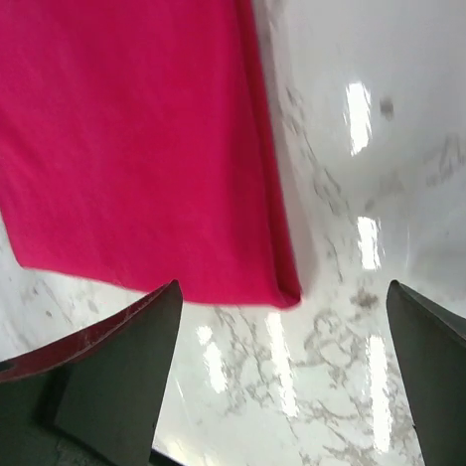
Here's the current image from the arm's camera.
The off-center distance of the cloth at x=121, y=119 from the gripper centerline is 0.083m to the left.
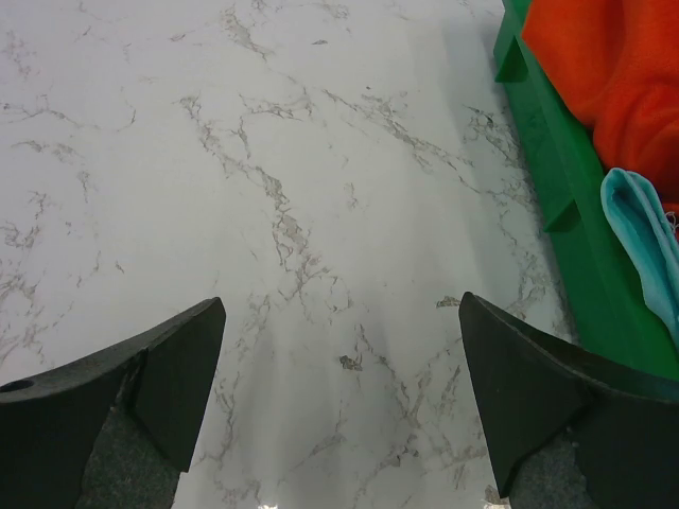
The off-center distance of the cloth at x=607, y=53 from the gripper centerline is 0.125m to the right.
